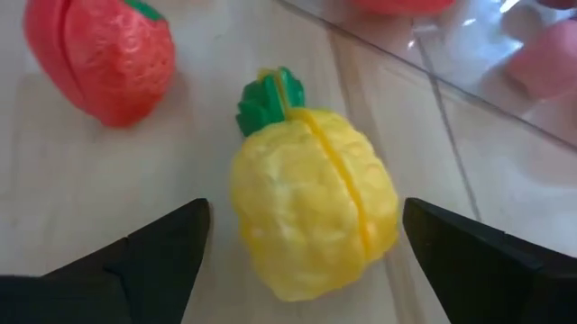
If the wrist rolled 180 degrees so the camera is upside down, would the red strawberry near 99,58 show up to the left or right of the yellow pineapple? Right
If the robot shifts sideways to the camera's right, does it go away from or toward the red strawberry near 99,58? Away from
